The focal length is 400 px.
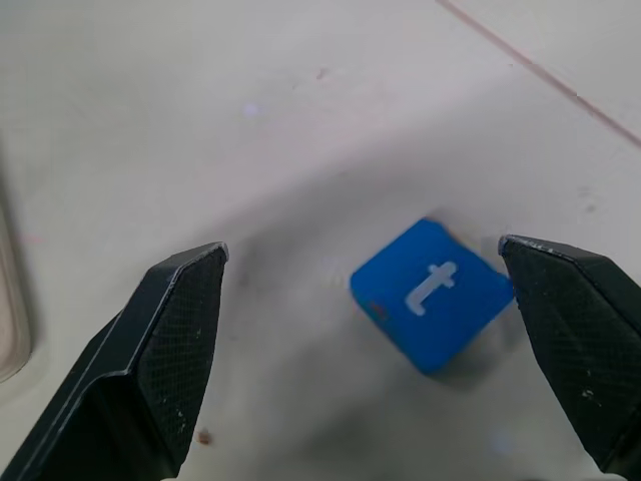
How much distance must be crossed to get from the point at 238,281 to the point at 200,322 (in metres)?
0.03

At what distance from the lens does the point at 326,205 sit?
0.12 m

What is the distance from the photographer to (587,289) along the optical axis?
6.9 cm

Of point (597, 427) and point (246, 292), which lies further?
point (246, 292)

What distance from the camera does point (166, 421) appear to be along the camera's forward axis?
2.54 inches

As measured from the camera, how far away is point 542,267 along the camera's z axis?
0.274 ft

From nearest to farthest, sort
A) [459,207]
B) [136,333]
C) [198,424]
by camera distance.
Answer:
[136,333] → [198,424] → [459,207]

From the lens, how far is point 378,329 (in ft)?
0.34

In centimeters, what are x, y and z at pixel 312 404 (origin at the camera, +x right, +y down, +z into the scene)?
(-0.1, 3.9, 9.3)

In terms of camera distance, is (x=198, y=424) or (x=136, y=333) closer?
(x=136, y=333)

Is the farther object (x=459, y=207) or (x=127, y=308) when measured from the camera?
(x=459, y=207)

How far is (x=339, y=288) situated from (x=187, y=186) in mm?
59

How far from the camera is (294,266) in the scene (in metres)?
0.11

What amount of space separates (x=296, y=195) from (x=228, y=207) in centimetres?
2.1

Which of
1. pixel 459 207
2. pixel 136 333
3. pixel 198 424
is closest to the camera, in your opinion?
pixel 136 333

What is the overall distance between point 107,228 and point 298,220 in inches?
2.32

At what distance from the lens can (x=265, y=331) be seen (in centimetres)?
10.2

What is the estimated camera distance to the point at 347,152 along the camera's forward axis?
0.429ft

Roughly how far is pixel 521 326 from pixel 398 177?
55 mm

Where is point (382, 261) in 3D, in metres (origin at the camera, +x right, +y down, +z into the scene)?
(0.018, 0.006, 0.107)

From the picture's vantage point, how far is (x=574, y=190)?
0.388ft

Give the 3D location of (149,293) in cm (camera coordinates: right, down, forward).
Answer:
(-2.9, 0.9, 7.0)

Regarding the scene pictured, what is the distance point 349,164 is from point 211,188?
0.146ft
